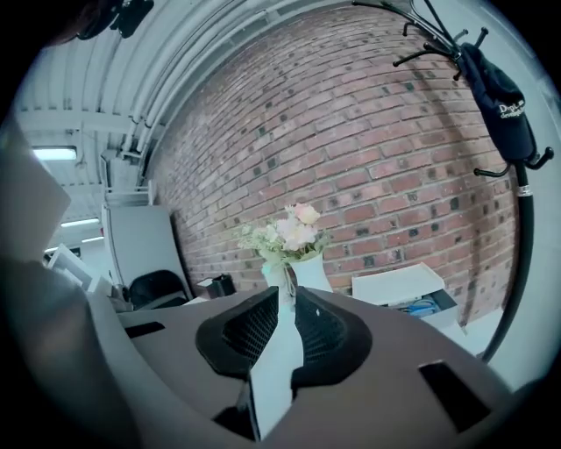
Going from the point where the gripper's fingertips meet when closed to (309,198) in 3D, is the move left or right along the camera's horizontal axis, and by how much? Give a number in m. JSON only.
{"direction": "right", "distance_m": 0.105}

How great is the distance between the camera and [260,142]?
0.538 metres

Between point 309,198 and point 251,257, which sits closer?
point 309,198

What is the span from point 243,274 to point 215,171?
60.4 centimetres

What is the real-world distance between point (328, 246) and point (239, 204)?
17.72 inches

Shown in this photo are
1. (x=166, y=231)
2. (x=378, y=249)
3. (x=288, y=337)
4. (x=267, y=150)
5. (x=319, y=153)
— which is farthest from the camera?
(x=166, y=231)

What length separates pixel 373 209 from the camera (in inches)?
15.16

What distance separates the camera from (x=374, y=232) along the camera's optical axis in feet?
1.284

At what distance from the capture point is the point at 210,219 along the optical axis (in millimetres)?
749

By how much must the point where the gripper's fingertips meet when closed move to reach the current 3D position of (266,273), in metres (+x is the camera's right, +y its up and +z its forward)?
(-0.057, -0.131, 0.365)

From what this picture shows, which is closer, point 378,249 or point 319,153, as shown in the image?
point 378,249

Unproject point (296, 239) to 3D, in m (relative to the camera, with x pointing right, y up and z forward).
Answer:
(0.025, -0.031, 0.248)

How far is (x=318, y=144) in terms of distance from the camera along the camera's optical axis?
0.434 meters

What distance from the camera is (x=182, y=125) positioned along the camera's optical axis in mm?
866

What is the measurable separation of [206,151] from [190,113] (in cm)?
58.3

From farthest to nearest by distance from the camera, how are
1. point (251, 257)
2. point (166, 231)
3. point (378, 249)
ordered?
point (166, 231), point (251, 257), point (378, 249)

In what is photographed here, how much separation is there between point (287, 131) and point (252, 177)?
24.8 cm

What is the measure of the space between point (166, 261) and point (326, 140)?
1.302 meters

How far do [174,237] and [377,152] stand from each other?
5.149 feet

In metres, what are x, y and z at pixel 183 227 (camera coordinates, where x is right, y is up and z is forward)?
(-0.824, -0.033, 0.944)

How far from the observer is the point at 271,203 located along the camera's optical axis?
551 millimetres

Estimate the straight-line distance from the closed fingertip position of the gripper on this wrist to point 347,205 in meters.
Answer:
0.404

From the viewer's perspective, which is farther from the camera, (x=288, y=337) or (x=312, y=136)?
(x=312, y=136)

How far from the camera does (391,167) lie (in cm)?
34.0

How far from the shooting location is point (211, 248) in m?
0.784

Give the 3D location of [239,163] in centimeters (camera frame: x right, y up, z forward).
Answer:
(-21.5, 29.6, 60.2)

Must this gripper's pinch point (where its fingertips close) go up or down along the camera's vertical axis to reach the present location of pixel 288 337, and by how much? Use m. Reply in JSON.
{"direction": "down", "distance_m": 0.285}
